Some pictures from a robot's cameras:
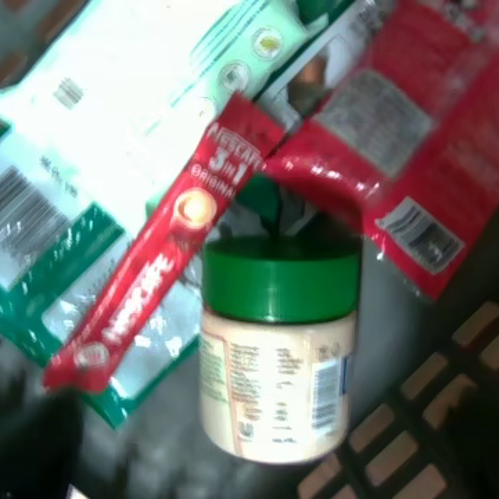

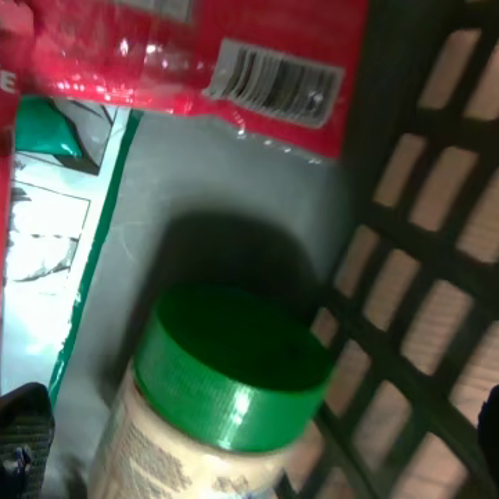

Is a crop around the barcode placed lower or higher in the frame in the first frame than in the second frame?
Lower
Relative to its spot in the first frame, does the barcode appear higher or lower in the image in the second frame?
Higher
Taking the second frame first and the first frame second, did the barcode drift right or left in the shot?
Right
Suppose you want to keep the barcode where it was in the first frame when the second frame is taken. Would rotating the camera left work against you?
No
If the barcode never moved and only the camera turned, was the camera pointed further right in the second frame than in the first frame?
Yes
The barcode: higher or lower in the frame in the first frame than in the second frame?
Lower
